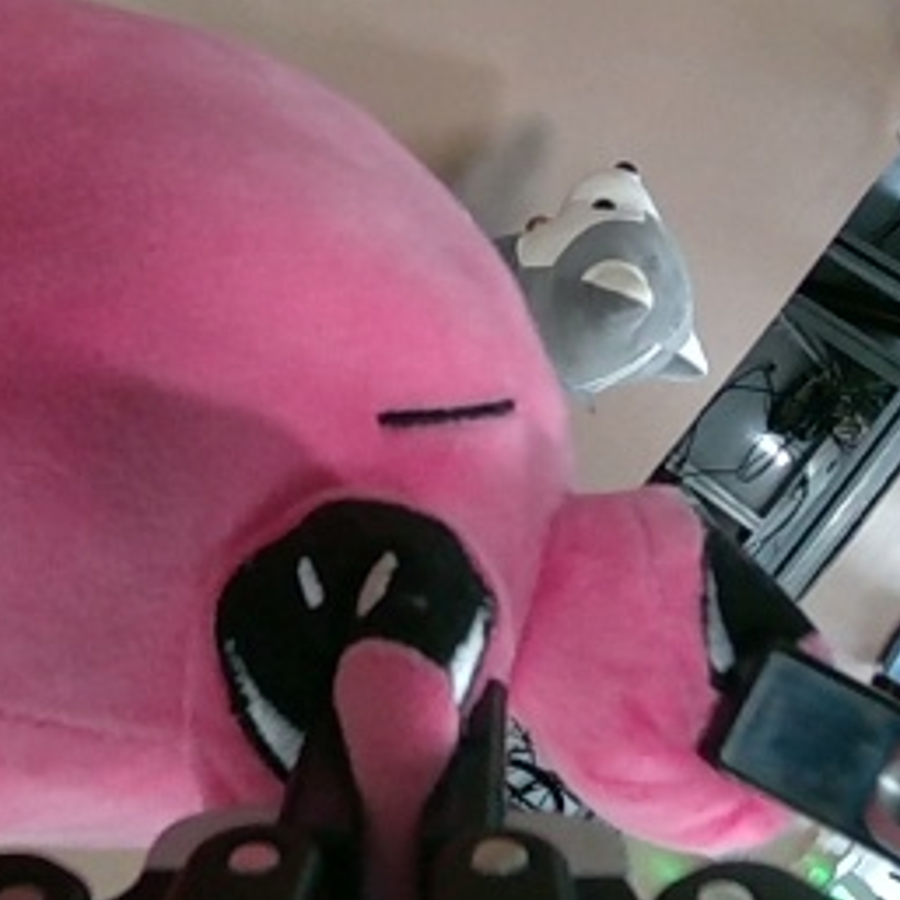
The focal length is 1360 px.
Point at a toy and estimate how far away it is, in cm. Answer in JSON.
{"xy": [597, 264], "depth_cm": 74.5}
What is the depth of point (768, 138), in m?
1.016
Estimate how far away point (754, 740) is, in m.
0.210
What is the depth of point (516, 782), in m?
0.214
